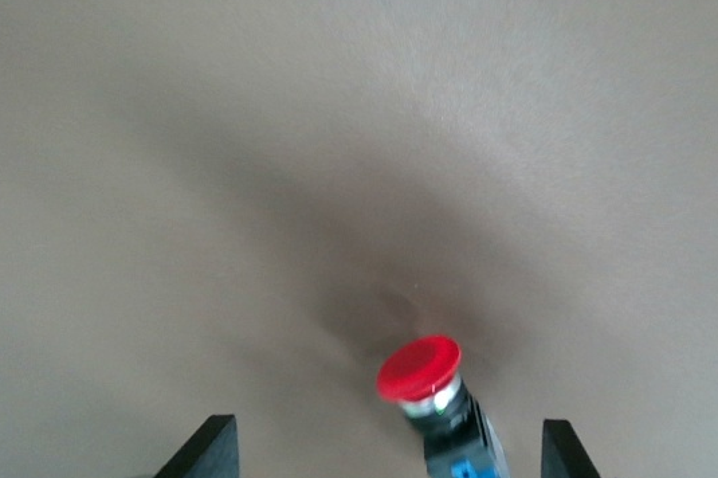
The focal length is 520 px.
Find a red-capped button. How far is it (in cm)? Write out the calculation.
Pixel: (420, 368)
Endpoints: (378, 390), (459, 350)
Size in the image = √((459 - 378)² + (390 - 350)²) = 90 px
Real size ≈ 3.7 cm
Depth = focal length · real size / size in the image = 520 · 3.7 / 90 = 21.4 cm
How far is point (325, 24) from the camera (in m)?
0.217
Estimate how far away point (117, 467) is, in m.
0.261
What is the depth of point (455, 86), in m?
0.221
